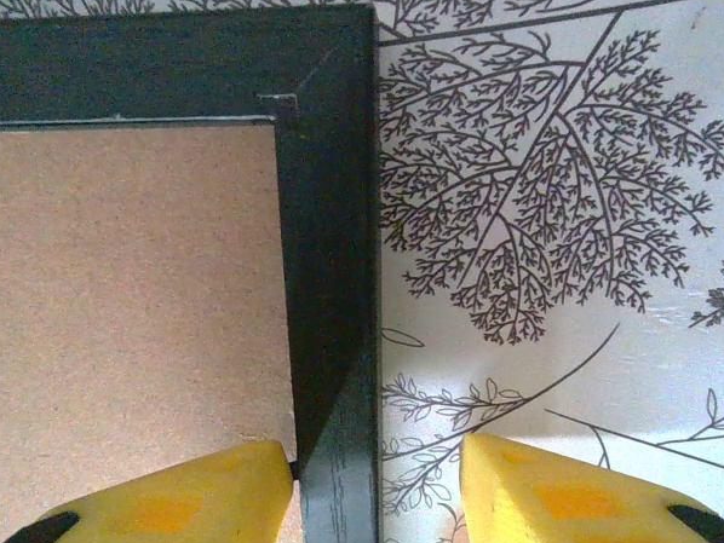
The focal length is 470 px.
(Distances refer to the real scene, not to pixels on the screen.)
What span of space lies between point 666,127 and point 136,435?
0.381ft

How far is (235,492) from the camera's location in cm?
6.9

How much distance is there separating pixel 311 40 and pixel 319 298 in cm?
4.0

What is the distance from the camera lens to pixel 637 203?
0.274ft

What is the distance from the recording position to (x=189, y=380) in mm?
93

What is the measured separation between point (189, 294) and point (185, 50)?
0.042m

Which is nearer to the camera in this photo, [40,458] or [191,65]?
[191,65]

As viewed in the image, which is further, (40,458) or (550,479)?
(40,458)

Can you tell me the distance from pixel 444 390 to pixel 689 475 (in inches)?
2.16

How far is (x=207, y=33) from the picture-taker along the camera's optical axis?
71 mm

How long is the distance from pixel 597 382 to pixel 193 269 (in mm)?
82

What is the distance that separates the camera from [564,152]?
3.25 inches

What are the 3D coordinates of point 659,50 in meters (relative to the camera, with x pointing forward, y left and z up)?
(0.077, -0.048, 0.036)

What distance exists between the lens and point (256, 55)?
70mm

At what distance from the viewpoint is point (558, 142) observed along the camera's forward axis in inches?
3.23

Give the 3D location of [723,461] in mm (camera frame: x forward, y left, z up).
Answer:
(96, -74, -39)

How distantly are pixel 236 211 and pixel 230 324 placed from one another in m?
0.022

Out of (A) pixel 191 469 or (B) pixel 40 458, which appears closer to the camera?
(A) pixel 191 469

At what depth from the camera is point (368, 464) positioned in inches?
3.57

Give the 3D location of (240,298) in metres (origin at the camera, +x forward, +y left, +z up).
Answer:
(0.087, 0.023, -0.005)

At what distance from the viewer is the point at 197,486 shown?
0.231 ft
